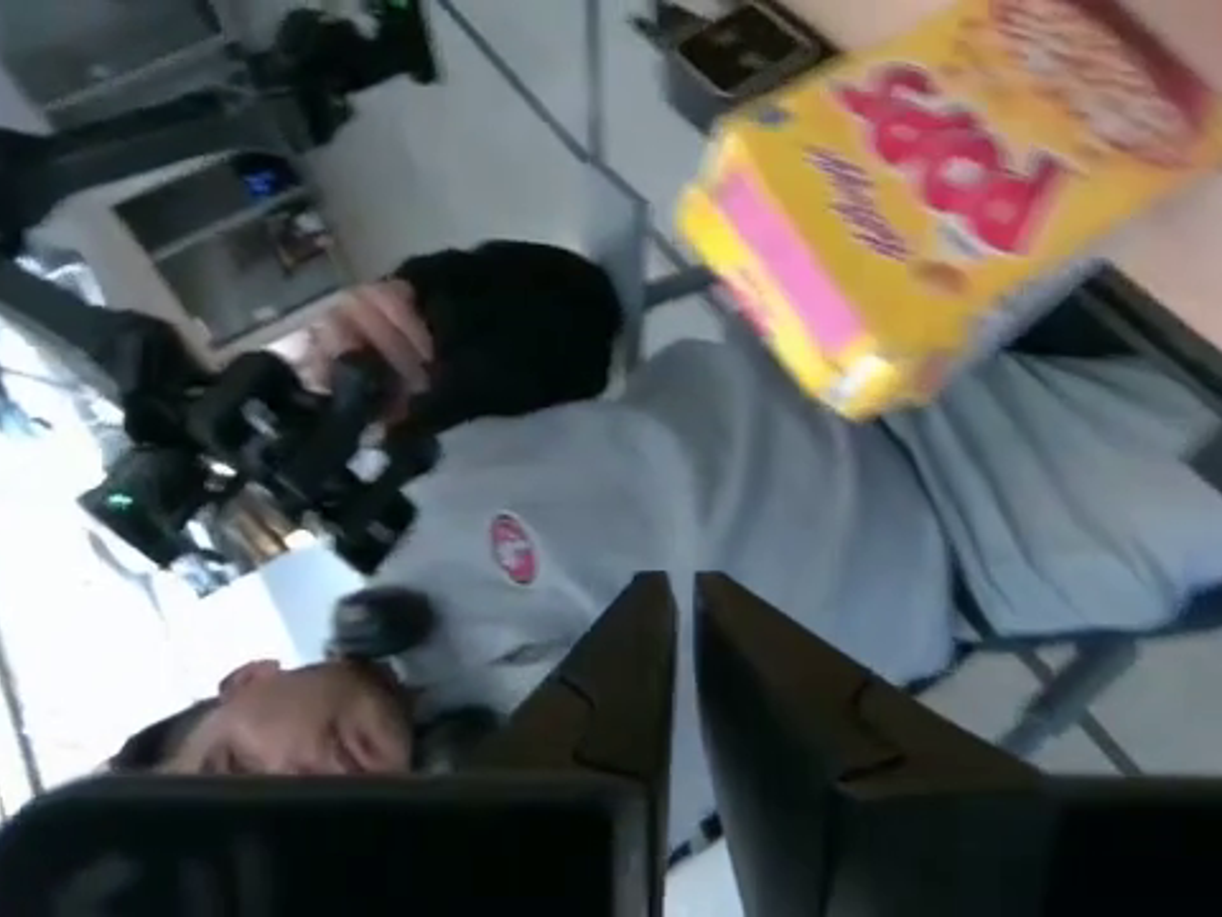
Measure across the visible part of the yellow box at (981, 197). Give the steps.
Real size ~ 7.3 cm
Endpoints: (868, 51), (1047, 282)
Apparent size = sqrt((1047 - 868)**2 + (282 - 51)**2) = 292 px
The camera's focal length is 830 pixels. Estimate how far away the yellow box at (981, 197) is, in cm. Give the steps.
Distance = focal length * real size / apparent size = 830 * 7.3 / 292 = 20.8 cm
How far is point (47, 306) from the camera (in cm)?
54.9
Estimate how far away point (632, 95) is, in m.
2.15
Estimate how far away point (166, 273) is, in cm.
503.6
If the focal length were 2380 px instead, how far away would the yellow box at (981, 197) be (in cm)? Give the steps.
Distance = focal length * real size / apparent size = 2380 * 7.3 / 292 = 59.5 cm
